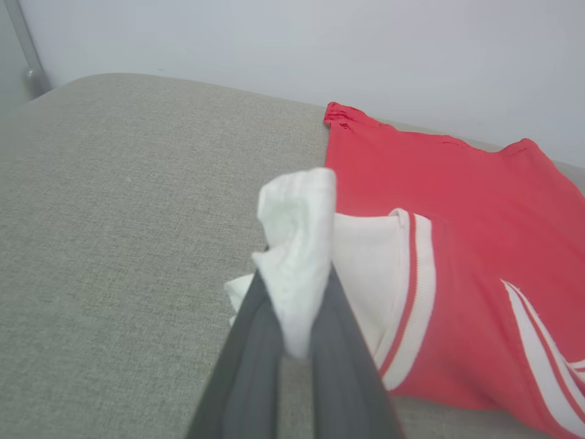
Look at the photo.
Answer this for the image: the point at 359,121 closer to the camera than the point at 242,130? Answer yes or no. No.
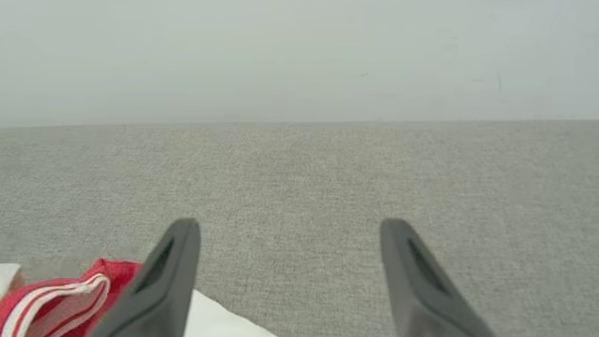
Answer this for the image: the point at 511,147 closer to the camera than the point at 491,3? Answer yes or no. Yes.
